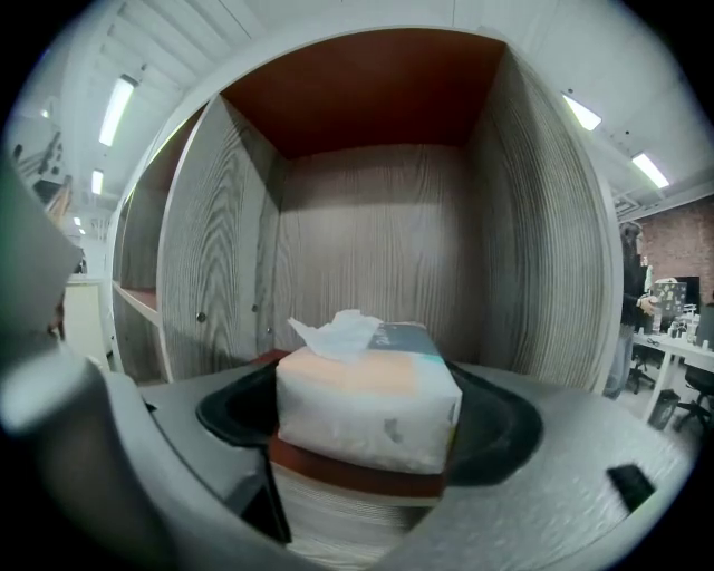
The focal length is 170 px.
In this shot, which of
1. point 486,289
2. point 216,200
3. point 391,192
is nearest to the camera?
point 216,200

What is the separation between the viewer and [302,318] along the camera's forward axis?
0.653 ft

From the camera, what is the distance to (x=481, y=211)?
149 millimetres

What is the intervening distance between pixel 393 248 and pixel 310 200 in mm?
122

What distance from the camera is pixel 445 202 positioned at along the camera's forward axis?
0.17 m

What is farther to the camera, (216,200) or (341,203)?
(341,203)

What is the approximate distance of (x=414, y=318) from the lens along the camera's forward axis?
17.4 cm

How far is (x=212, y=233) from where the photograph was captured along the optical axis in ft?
0.39

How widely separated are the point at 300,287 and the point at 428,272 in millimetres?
150

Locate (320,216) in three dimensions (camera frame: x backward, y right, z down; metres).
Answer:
(-0.197, -0.046, -0.081)

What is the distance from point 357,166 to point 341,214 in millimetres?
68

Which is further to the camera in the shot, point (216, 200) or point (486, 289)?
point (486, 289)

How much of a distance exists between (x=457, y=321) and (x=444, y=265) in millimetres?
62

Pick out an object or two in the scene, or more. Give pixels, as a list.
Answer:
- pack (368, 392)

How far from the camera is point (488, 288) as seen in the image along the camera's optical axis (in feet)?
0.46

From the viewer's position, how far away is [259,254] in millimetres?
181

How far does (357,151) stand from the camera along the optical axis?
7.45 inches

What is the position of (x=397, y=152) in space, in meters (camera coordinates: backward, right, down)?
(-0.177, 0.050, -0.164)
